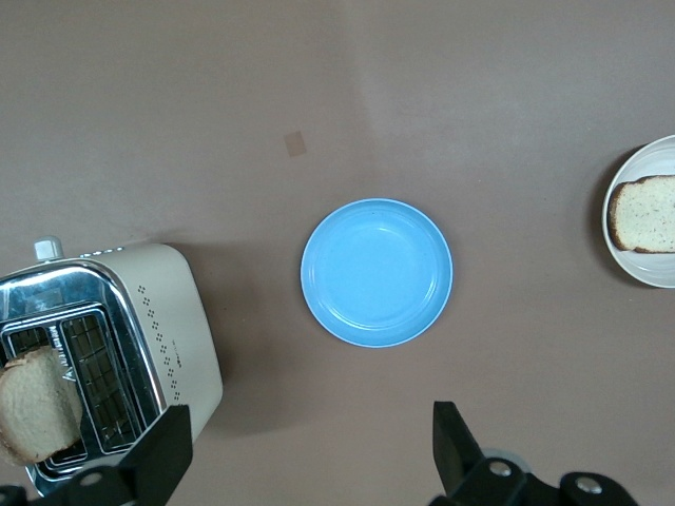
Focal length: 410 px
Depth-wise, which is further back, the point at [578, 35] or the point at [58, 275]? point at [578, 35]
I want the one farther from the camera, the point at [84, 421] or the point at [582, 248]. point at [582, 248]
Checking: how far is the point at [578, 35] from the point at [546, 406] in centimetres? 50.1
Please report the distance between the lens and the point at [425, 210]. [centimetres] 54.6
